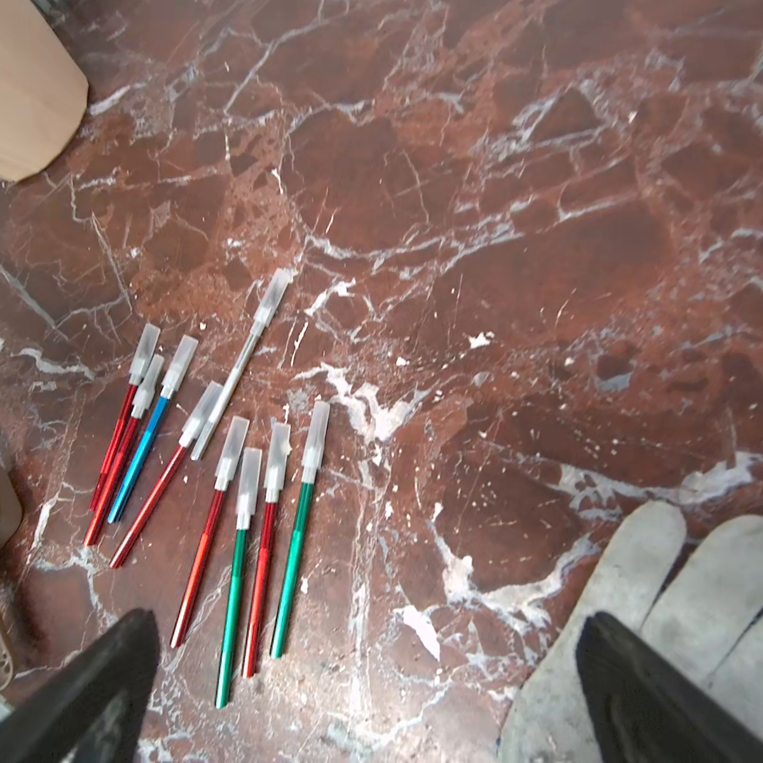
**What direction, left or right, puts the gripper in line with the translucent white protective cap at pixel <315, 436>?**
left

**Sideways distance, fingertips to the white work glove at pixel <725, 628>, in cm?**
right 15.7cm

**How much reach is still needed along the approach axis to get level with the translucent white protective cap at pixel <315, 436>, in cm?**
17.0cm

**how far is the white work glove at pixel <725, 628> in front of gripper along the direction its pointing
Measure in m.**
0.061m

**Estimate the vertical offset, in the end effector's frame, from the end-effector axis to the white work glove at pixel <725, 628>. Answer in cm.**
down 8.4cm

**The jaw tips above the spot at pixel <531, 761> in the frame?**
yes

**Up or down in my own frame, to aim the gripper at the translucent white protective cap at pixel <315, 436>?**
down

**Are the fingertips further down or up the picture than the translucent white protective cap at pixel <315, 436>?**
down

